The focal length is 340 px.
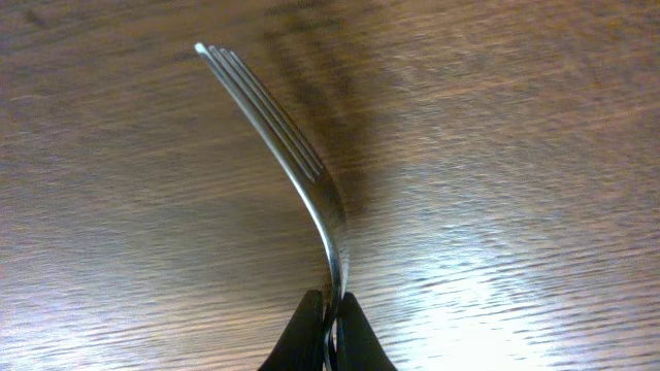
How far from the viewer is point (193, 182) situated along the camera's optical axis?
9.3cm

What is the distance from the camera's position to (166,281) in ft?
0.327

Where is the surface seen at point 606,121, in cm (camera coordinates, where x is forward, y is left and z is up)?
(8.5, -7.2, 1.6)

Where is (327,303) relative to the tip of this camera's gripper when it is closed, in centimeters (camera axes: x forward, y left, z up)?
(0.3, 0.0, 0.0)

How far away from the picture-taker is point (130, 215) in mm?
96

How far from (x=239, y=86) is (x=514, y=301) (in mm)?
97

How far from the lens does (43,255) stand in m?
0.100

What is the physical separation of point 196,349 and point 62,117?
0.256 feet

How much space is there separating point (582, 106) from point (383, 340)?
8.4 cm

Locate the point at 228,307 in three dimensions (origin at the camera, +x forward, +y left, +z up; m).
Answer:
(0.101, 0.030, -0.037)

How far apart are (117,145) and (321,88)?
0.192ft

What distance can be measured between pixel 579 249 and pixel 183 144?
11.3cm

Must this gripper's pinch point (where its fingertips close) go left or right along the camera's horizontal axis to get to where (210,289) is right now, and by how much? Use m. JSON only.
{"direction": "left", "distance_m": 0.034}

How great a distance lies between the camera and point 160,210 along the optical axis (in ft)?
0.312

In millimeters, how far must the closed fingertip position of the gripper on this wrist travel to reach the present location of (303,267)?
13

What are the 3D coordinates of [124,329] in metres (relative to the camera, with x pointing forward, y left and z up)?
(0.104, 0.064, -0.046)

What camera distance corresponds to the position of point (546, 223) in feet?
0.299

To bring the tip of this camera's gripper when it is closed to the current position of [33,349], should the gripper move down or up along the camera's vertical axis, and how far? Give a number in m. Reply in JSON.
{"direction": "down", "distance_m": 0.018}

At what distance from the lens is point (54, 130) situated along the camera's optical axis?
92mm

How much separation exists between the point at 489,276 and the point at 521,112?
46 mm

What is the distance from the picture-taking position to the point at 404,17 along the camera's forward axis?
8.2 cm

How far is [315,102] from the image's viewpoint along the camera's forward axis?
0.286 feet
